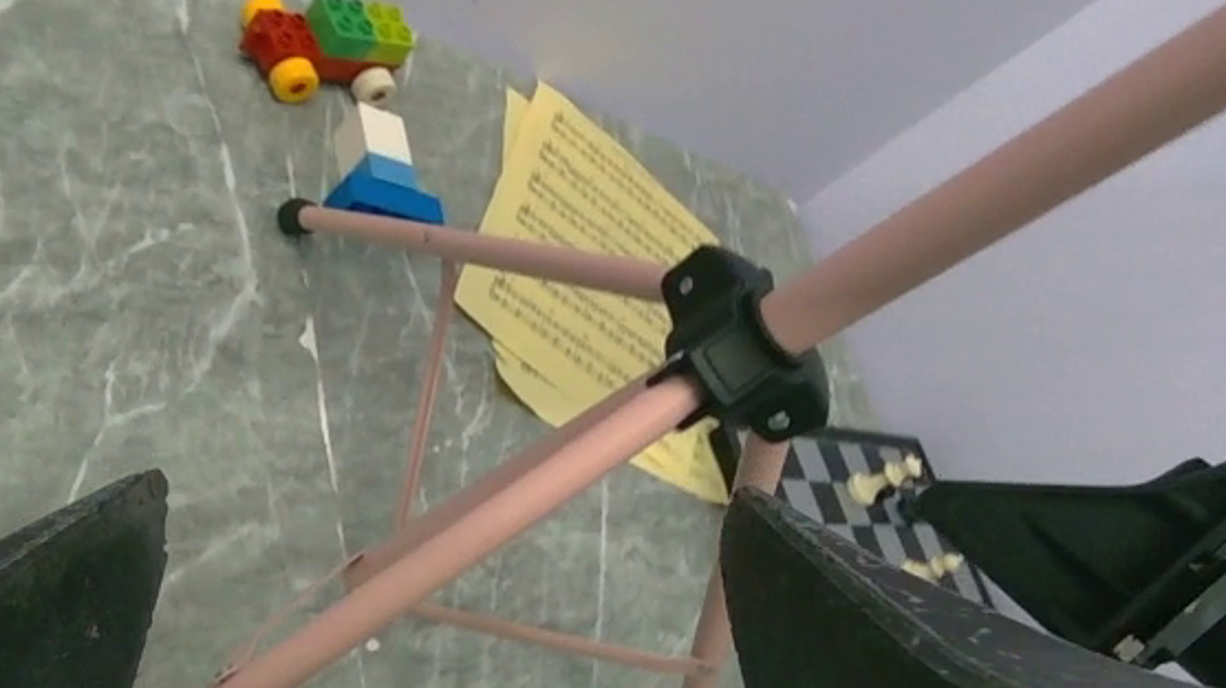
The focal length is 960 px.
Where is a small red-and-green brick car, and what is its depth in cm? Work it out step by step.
Position in the image: (336, 43)
Opposite edges: (239, 46), (408, 50)
Size in pixels = √((408 - 239)² + (50 - 46)²) = 169 px
Real size ≈ 10.6 cm
Distance = focal length × real size / size in pixels = 960 × 10.6 / 169 = 60.2 cm
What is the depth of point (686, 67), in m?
0.799
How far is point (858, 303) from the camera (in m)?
0.244
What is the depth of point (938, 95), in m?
0.897
